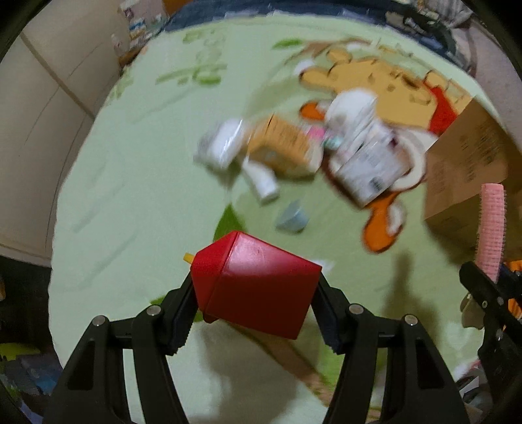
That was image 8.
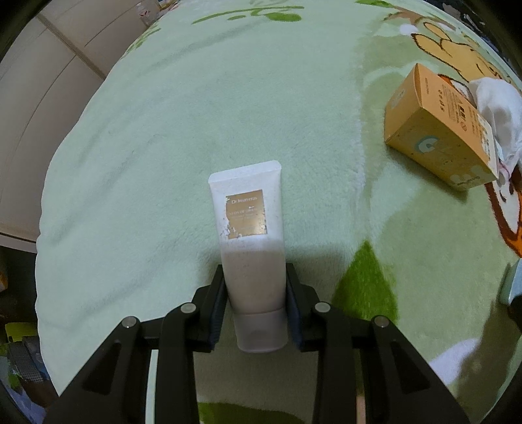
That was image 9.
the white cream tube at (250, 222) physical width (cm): 3
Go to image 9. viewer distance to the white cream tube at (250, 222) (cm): 9
